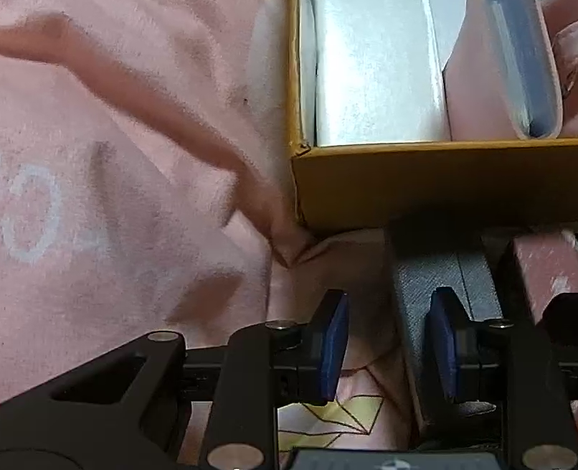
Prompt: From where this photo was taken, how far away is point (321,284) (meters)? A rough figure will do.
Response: 0.23 meters

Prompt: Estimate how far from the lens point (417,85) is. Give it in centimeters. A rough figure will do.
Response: 23 centimeters

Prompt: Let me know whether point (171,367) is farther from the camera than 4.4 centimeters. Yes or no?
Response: yes

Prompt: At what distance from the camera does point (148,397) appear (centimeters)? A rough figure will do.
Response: 8 centimeters

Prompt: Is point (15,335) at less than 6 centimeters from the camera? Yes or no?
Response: no

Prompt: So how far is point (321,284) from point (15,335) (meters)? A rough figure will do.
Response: 0.14 meters

